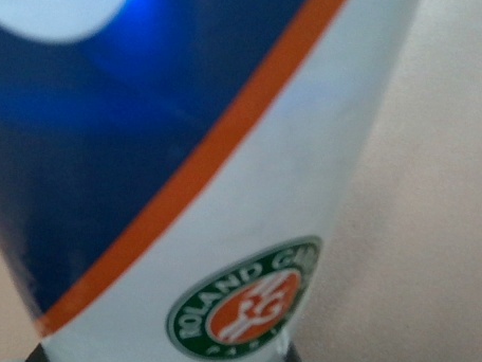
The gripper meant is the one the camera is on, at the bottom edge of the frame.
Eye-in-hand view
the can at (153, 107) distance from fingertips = 13.0 cm
